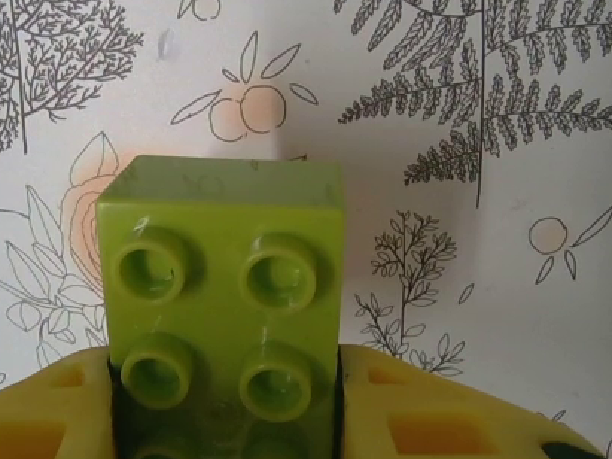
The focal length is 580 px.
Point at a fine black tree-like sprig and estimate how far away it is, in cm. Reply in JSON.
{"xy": [2, 14], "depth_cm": 13.0}
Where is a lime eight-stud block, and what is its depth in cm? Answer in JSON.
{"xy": [221, 249], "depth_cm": 7.7}
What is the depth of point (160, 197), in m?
0.078
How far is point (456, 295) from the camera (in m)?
0.132
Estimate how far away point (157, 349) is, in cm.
7.8
